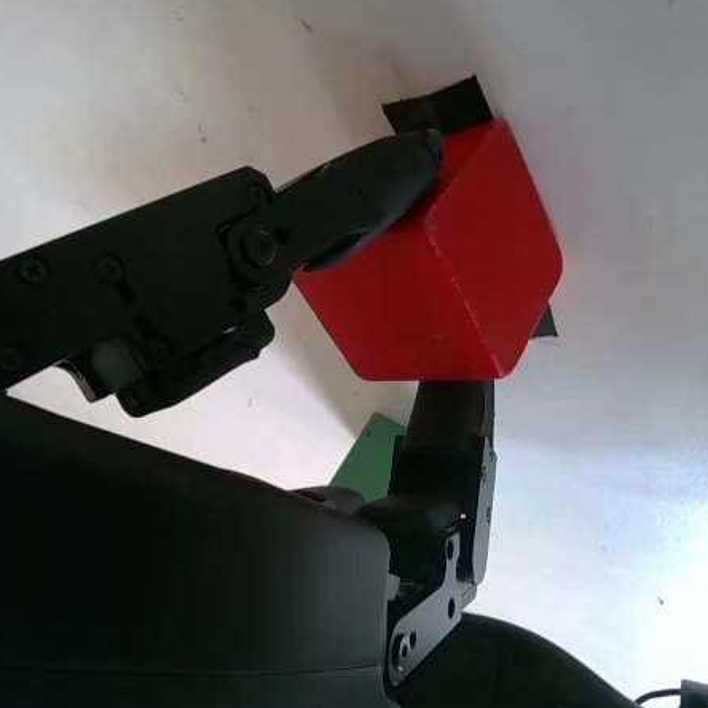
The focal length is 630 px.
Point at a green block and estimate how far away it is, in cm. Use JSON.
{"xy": [364, 472], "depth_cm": 26.8}
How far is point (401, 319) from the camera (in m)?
0.150
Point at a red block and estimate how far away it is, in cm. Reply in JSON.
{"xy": [442, 300], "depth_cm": 13.9}
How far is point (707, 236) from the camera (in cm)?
14.8
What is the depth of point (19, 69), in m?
0.241
